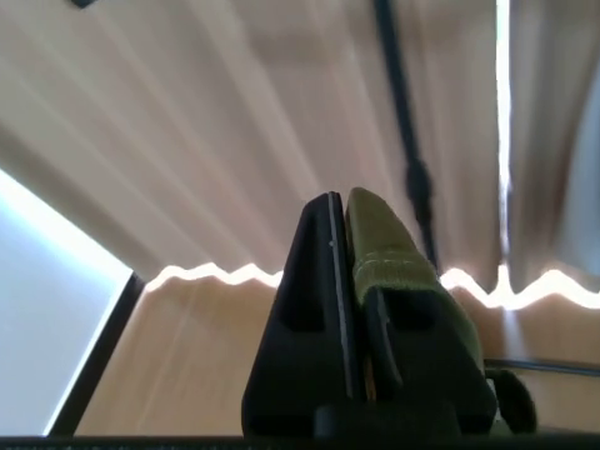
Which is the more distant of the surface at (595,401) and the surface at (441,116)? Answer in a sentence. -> That would be the surface at (595,401).
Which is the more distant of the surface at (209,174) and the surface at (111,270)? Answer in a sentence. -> That would be the surface at (111,270).
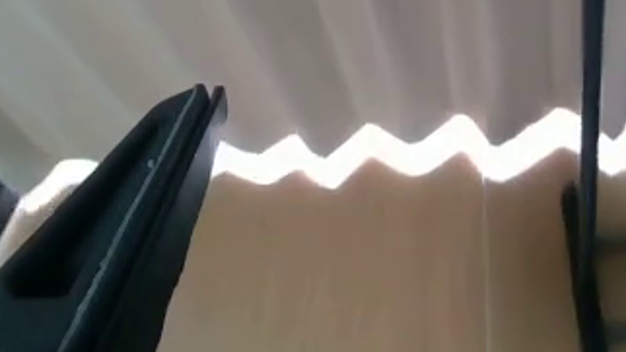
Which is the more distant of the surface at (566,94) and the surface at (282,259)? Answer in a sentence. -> That would be the surface at (282,259).
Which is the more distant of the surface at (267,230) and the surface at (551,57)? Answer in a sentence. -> That would be the surface at (267,230).
